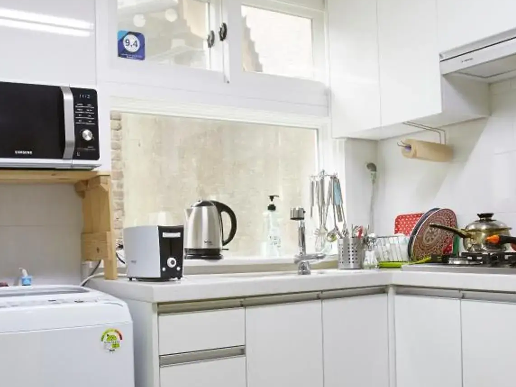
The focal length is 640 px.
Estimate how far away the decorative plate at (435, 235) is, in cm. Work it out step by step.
Edge pixels: (431, 209), (431, 259)
Real size ≈ 22.1 cm
Size in pixels = 259 - 209 = 50 px
Depth = focal length · real size / size in pixels = 640 · 22.1 / 50 = 282.9 cm
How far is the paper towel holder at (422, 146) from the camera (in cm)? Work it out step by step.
Edge pixels: (398, 142), (454, 155)
Real size ≈ 25.6 cm
Size in pixels = √((454 - 398)² + (155 - 142)²) = 57 px
Depth = focal length · real size / size in pixels = 640 · 25.6 / 57 = 287.4 cm
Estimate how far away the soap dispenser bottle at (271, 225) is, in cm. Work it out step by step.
Edge pixels: (273, 194), (271, 257)
Real size ≈ 30.6 cm
Size in pixels = √((273 - 271)² + (257 - 194)²) = 63 px
Depth = focal length · real size / size in pixels = 640 · 30.6 / 63 = 310.9 cm
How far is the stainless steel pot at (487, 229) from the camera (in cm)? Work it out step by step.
Edge pixels: (462, 251), (503, 223)
Real size ≈ 19.0 cm
Size in pixels = √((503 - 462)² + (251 - 223)²) = 50 px
Depth = focal length · real size / size in pixels = 640 · 19.0 / 50 = 243.2 cm
